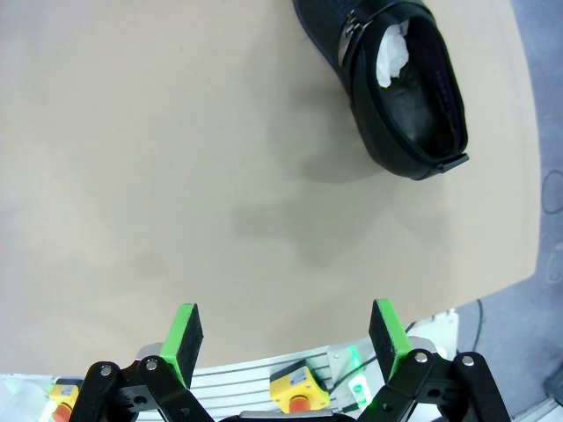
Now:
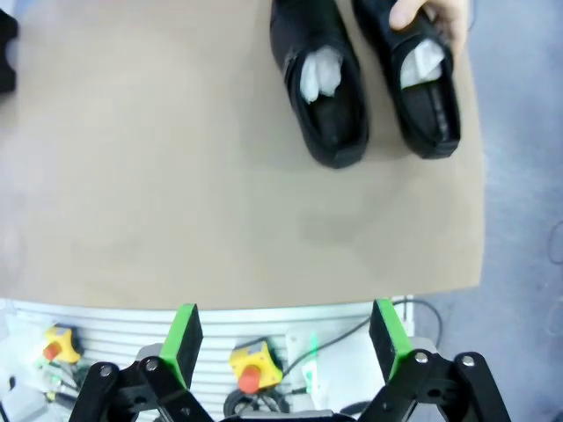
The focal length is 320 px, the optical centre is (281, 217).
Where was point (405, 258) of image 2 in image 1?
[472, 261]
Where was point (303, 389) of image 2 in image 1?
[355, 405]
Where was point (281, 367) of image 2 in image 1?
[325, 387]
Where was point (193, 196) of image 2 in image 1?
[211, 231]
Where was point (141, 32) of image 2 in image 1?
[100, 14]
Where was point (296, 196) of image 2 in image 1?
[350, 212]
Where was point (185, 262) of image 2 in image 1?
[213, 314]
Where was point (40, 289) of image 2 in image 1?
[33, 362]
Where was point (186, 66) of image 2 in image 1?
[173, 51]
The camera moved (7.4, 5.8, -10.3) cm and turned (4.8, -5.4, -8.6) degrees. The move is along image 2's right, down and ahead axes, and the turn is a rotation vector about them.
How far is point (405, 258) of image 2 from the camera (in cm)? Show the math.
Match in image 1: (472, 261)
Lens distortion: too large to triangulate
Depth: about 39.6 cm
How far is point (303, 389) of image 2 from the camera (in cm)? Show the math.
Match in image 1: (355, 405)
Lens distortion: too large to triangulate
Depth: about 54.3 cm
